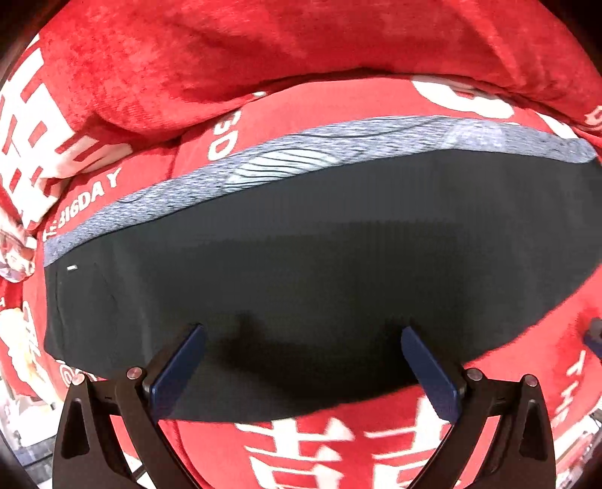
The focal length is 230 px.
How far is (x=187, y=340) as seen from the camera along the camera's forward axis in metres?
0.09

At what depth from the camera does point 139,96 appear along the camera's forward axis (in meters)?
0.14

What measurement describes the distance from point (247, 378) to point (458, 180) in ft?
0.68

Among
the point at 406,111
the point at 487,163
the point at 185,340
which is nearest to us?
the point at 185,340

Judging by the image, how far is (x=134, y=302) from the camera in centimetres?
17.3

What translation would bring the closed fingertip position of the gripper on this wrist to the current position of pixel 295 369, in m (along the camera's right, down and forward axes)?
(-0.005, 0.039, 0.009)

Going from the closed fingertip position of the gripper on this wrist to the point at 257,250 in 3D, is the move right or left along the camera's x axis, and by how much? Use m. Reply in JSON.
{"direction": "left", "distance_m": 0.031}

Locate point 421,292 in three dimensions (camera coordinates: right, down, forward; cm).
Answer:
(7.3, 2.3, 13.0)

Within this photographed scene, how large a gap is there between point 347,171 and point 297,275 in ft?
0.26

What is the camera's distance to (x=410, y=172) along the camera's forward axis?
0.14 m

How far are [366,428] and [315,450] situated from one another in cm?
4.7

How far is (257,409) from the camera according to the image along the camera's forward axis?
0.14 metres

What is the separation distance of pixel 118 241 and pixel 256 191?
16.2cm

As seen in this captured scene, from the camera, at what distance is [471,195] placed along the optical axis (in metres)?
0.13

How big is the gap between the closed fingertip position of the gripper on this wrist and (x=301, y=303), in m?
0.02

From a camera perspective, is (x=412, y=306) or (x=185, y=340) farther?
(x=412, y=306)

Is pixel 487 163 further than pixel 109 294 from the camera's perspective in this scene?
No

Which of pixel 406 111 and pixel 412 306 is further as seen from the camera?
pixel 406 111

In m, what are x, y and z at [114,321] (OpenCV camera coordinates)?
(-0.197, 0.068, 0.176)

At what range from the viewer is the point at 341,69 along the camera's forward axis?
16.4 centimetres

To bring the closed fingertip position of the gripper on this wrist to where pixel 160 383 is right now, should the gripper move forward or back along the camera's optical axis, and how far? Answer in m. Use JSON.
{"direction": "back", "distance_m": 0.068}

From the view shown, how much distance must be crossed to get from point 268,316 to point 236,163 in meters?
0.11

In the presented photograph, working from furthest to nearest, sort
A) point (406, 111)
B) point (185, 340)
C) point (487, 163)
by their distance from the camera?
point (406, 111) → point (487, 163) → point (185, 340)

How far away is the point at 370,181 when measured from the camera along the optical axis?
0.15 meters

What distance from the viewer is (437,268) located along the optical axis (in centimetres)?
13.1

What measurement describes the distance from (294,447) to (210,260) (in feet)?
0.55

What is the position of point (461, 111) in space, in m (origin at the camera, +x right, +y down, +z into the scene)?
(0.155, -0.142, 0.154)
